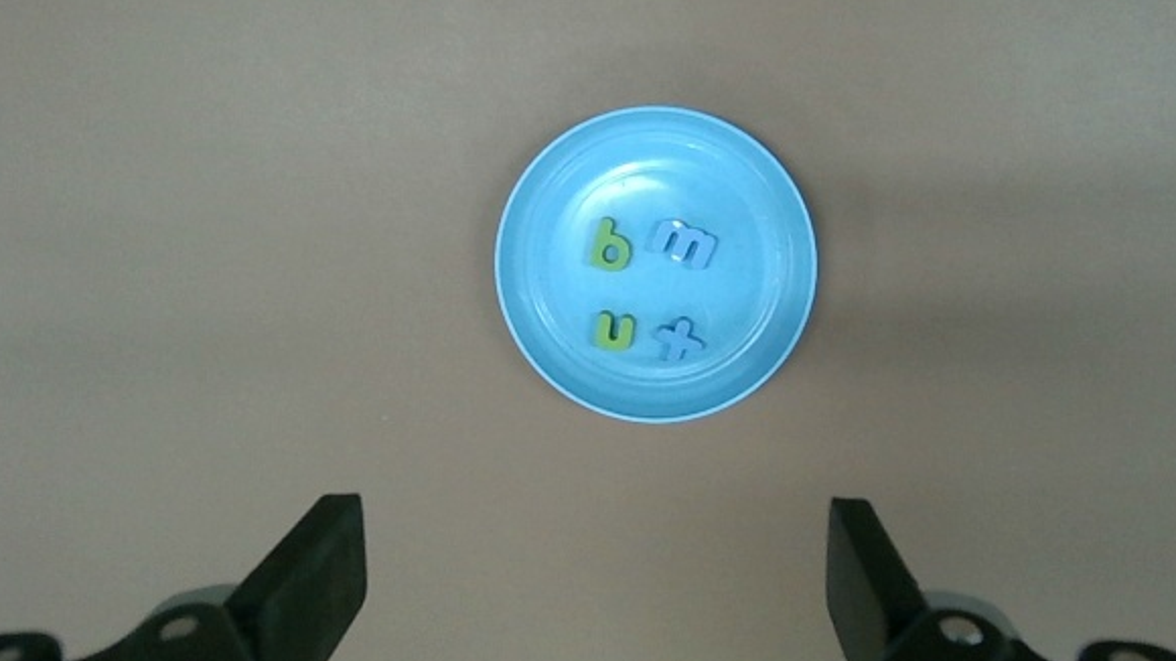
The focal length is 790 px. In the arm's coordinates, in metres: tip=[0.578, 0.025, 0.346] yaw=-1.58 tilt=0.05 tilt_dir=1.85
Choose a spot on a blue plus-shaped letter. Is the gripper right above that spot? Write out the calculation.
Blue plus-shaped letter: pixel (676, 337)
Going straight down, the gripper lands at: (657, 286)
Gap right in the picture ~ 0.012 m
Gap up in the picture ~ -0.033 m
Picture right, in the arm's axes = (cos(yaw), sin(yaw)) = (cos(-1.58), sin(-1.58)) = (-0.009, -1.000)
Picture up, in the arm's axes = (-sin(yaw), cos(yaw)) = (1.000, -0.009)
Move = gap right * picture right + gap up * picture up = 0.012 * (-0.009, -1.000) + (-0.033) * (1.000, -0.009) = (-0.033, -0.012) m
New position = tip + move = (0.578, 0.025) + (-0.033, -0.012) = (0.545, 0.013) m
Length of the move = sqrt((-0.033)**2 + (-0.012)**2) = 0.035 m
Lined up (within 0.02 m)? 0.035 >= 0.02, so no
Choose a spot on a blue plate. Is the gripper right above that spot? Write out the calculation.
Blue plate: pixel (659, 262)
Going straight down, the gripper lands at: (657, 286)
Gap right in the picture ~ 0.002 m
Gap up in the picture ~ 0.016 m
Picture right, in the arm's axes = (cos(yaw), sin(yaw)) = (cos(-1.58), sin(-1.58)) = (-0.009, -1.000)
Picture up, in the arm's axes = (-sin(yaw), cos(yaw)) = (1.000, -0.009)
Move = gap right * picture right + gap up * picture up = 0.002 * (-0.009, -1.000) + 0.016 * (1.000, -0.009) = (0.016, -0.002) m
New position = tip + move = (0.578, 0.025) + (0.016, -0.002) = (0.594, 0.023) m
Length of the move = sqrt(0.016**2 + (-0.002)**2) = 0.016 m
Lined up (within 0.02 m)? 0.016 < 0.02, so yes
